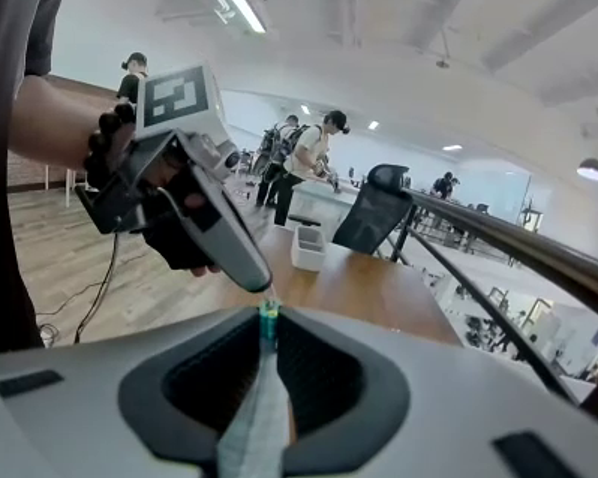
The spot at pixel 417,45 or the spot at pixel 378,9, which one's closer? the spot at pixel 378,9
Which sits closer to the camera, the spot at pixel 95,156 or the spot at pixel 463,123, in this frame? the spot at pixel 95,156
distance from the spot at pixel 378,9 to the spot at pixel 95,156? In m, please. 4.02 metres
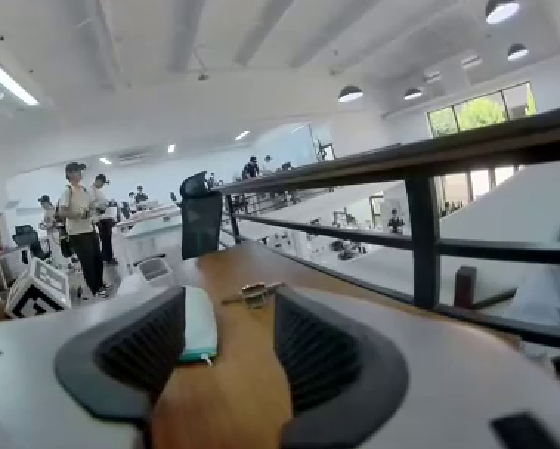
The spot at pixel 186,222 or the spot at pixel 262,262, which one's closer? the spot at pixel 262,262
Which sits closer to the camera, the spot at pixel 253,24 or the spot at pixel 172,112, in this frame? the spot at pixel 253,24
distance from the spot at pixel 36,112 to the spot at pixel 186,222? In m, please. 4.21 metres
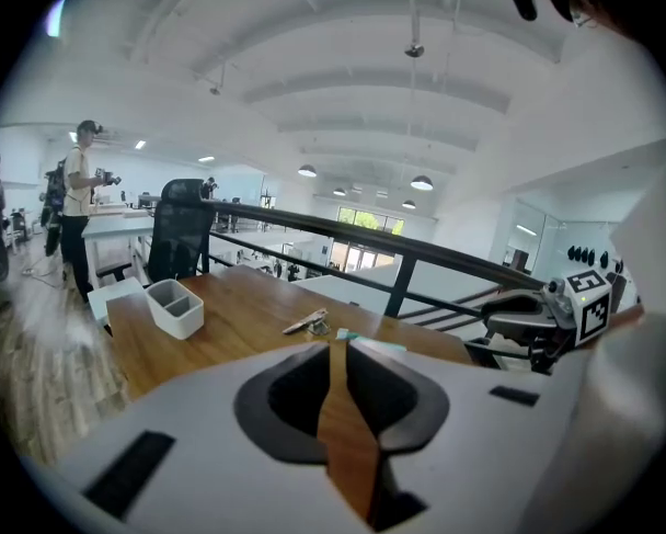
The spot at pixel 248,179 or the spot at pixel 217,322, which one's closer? the spot at pixel 217,322
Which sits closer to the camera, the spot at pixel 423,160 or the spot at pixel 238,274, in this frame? the spot at pixel 238,274
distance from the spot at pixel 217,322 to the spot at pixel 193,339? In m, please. 0.08 metres
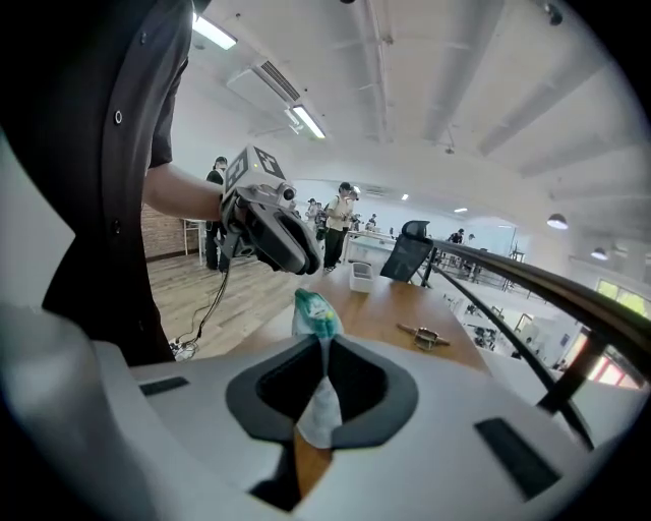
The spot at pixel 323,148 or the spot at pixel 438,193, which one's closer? the spot at pixel 438,193
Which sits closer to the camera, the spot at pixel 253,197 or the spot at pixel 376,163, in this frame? the spot at pixel 253,197
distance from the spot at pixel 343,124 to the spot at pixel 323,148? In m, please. 1.04 metres
